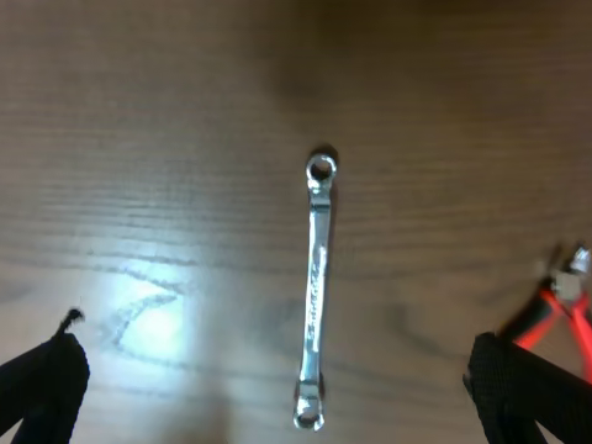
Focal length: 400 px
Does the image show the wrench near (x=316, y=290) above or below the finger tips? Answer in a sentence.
In the image, the wrench near (x=316, y=290) is above the finger tips.
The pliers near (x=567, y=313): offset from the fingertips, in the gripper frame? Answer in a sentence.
Shift 16.8 cm to the right, 7.2 cm down and 11.4 cm forward.
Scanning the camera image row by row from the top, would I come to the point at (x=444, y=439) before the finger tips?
No.
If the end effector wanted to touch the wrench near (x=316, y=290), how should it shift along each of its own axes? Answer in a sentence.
The gripper should go 2.3 cm to the right, 5.7 cm down and 11.6 cm forward.
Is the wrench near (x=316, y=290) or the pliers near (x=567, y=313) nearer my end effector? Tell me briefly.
The nearer one: the wrench.
